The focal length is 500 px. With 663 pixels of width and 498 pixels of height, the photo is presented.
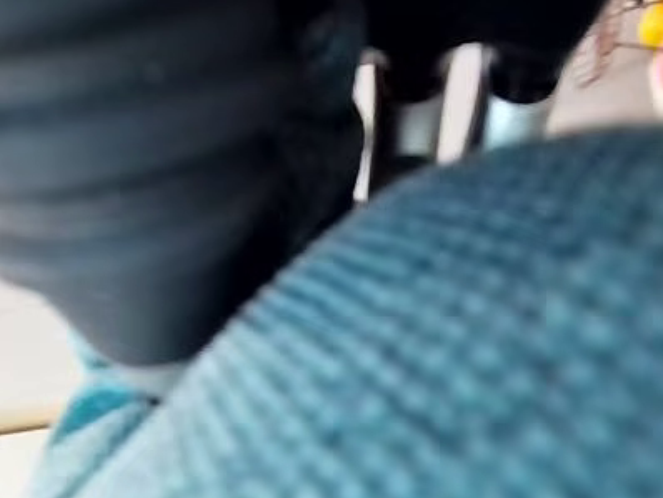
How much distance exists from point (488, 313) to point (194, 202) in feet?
0.123

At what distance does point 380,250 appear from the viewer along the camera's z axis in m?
0.065

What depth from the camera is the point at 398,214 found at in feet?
0.227

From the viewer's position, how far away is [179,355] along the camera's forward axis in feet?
0.248

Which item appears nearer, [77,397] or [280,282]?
[280,282]

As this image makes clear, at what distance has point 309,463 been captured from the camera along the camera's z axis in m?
0.052

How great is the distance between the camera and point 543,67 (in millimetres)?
109

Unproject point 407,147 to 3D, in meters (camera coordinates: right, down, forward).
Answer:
(0.020, -0.026, 0.135)

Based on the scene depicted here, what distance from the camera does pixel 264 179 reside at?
0.065 metres

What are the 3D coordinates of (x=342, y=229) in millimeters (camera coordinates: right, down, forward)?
(1, -3, 68)

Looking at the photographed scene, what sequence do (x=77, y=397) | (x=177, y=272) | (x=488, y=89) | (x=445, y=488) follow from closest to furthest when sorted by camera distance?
1. (x=445, y=488)
2. (x=177, y=272)
3. (x=77, y=397)
4. (x=488, y=89)

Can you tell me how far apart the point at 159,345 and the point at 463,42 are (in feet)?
0.252

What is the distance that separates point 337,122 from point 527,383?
0.168 ft

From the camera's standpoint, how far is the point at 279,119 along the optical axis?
66 mm

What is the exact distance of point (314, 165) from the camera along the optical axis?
0.081m

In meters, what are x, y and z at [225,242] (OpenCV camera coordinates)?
(-0.014, -0.001, 0.068)

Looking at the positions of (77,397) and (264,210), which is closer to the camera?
(264,210)

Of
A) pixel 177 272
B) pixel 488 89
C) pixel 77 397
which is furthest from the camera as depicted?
pixel 488 89

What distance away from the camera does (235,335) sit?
0.062 meters

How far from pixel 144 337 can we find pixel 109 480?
0.021 m
